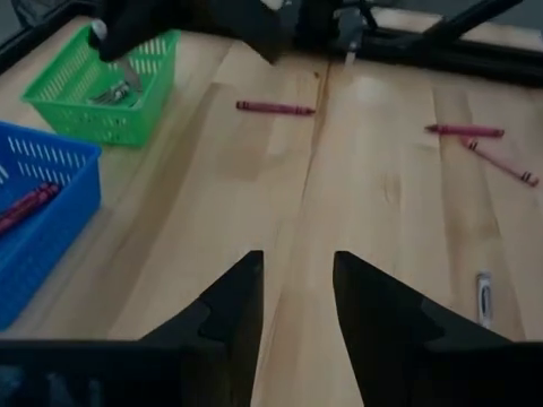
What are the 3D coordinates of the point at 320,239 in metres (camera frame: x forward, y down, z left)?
(0.317, 0.031, -0.042)

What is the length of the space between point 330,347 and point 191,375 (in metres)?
0.24

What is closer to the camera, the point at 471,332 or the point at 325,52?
the point at 471,332

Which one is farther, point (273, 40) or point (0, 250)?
point (0, 250)

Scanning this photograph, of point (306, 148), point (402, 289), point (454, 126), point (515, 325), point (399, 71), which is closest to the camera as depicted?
point (402, 289)

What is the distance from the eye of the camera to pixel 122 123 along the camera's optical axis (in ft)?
1.13

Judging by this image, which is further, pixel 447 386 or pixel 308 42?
pixel 308 42

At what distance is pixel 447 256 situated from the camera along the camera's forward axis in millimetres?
313

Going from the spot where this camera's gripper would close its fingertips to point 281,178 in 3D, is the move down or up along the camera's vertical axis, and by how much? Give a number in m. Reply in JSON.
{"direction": "up", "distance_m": 0.045}

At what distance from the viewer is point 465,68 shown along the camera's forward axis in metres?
0.50

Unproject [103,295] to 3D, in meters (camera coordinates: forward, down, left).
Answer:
(0.271, 0.069, 0.125)

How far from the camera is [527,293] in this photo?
0.966ft

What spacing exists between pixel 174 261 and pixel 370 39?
0.42 metres

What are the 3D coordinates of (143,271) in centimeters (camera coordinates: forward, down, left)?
(28.6, 5.4, 10.1)

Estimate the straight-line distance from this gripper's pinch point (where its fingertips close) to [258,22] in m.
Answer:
0.15

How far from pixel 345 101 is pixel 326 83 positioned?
4.3 centimetres

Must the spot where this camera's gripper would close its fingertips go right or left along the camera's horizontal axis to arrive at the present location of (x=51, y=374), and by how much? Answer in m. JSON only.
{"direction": "left", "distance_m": 0.031}

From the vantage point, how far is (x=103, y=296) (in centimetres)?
27.1

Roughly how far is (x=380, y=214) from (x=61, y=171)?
11.26 inches

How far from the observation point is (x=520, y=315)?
0.921 ft

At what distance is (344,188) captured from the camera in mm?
356

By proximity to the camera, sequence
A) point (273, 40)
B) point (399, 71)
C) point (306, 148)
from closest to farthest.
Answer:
1. point (273, 40)
2. point (306, 148)
3. point (399, 71)

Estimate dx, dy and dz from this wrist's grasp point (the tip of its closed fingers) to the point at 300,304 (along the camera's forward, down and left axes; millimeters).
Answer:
(167, 57, -12)

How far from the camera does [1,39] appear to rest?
216.5 centimetres

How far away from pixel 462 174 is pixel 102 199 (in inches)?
14.00

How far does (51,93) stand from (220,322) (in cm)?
38.6

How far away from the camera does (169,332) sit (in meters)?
0.06
